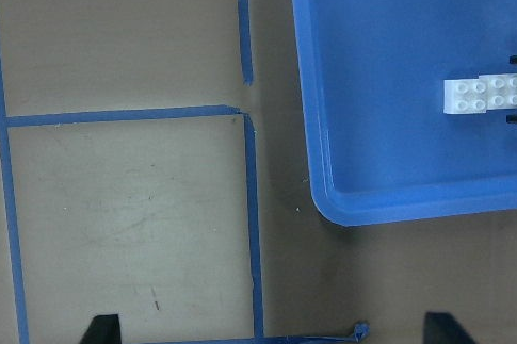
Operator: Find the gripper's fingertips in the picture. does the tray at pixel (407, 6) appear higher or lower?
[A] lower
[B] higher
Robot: [B] higher
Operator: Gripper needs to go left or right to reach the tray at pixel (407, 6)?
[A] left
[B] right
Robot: [B] right
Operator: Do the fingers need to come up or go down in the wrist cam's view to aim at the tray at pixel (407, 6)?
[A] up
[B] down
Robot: [A] up
